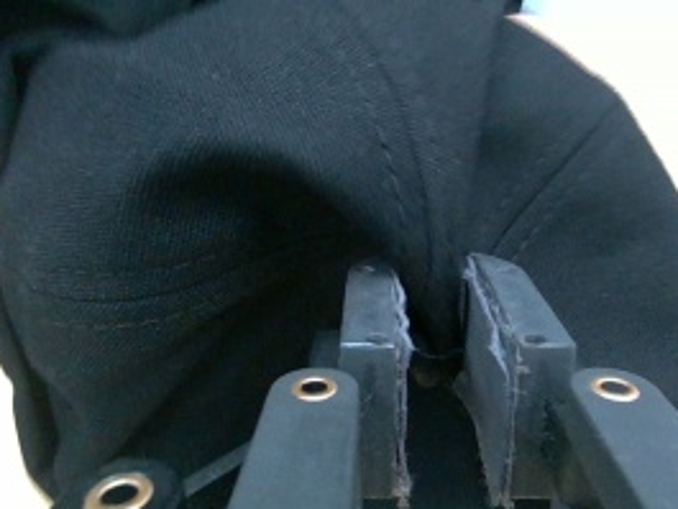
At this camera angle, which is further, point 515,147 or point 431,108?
point 515,147

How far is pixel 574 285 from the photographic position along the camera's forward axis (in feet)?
0.44

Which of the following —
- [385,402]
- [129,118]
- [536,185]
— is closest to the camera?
[385,402]

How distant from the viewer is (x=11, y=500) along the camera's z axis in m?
0.19

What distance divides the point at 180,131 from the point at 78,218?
0.93 inches

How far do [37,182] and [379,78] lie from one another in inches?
2.64

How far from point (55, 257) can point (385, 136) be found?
0.06 metres

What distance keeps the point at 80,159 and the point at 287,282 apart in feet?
0.15

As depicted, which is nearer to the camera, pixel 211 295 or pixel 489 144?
pixel 211 295

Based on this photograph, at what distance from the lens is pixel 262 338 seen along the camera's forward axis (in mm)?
130

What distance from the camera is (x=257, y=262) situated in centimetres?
11.5

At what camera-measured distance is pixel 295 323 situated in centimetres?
13.0

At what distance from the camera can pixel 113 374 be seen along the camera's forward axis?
0.381ft

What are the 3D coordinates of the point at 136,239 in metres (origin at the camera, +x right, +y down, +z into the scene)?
(-0.035, -0.003, 0.100)

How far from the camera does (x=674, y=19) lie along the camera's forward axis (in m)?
1.19

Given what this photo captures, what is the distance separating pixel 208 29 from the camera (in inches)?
4.56

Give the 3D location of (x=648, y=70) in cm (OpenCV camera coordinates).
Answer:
(26.8, -16.0, 46.2)

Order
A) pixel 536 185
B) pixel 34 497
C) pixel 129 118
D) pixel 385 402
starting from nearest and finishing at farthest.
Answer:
pixel 385 402 → pixel 129 118 → pixel 536 185 → pixel 34 497

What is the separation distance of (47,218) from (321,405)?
0.07 m

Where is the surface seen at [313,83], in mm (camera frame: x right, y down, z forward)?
(-5, -32, 106)

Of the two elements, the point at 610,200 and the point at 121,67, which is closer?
the point at 121,67

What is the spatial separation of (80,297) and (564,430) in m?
0.08

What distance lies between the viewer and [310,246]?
4.67 inches
